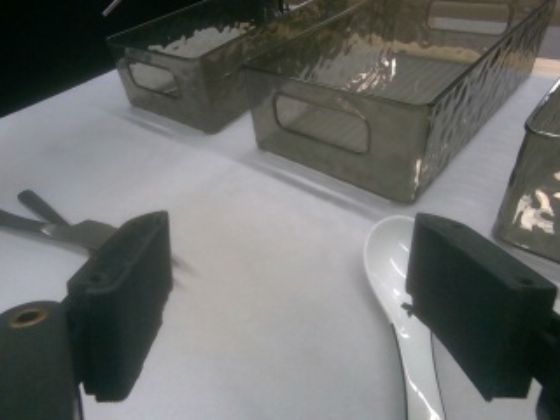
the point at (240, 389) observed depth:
18.6cm
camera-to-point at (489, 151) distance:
31.1cm
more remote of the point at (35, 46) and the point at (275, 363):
the point at (35, 46)
